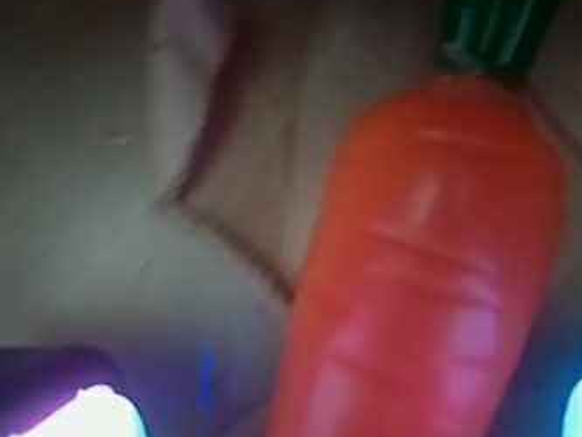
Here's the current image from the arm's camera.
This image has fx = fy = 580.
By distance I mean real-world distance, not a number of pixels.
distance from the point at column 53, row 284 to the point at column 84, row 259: 6 mm
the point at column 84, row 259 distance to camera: 91 mm
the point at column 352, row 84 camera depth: 84 mm
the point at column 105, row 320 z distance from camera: 90 mm
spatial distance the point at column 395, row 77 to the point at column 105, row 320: 57 mm
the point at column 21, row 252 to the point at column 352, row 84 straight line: 57 mm
